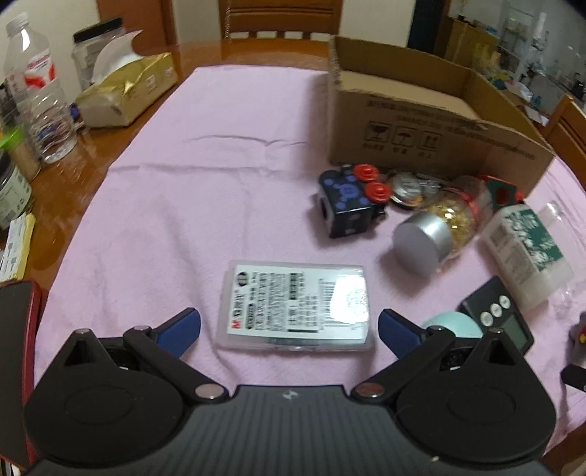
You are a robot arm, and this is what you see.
point (274, 222) depth (from camera): 19.9 cm.
camera-nearest of point (198, 317) and point (125, 47): Point (198, 317).
point (118, 239) camera depth: 18.5 cm.
